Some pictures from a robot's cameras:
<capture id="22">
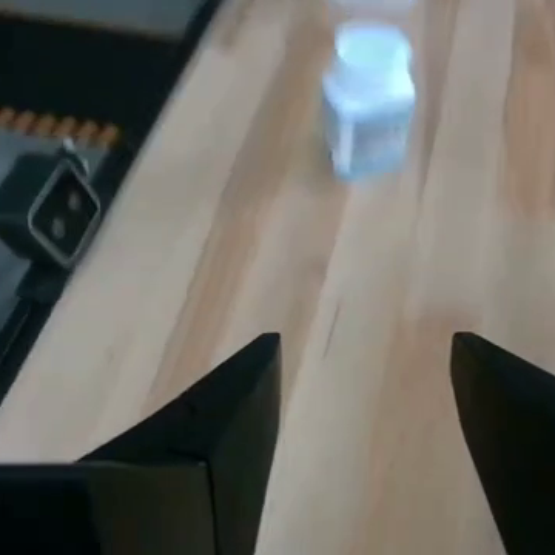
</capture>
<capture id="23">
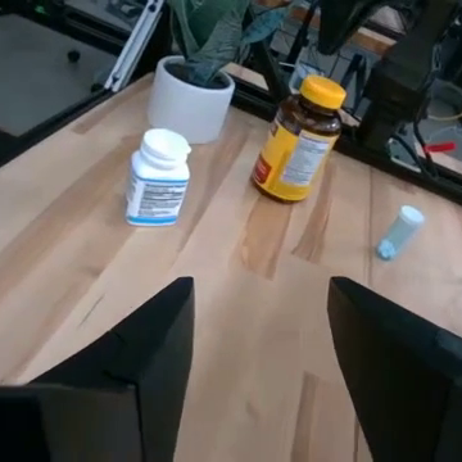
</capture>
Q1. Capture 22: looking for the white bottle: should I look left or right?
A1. right

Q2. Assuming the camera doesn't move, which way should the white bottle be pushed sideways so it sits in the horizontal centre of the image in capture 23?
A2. right

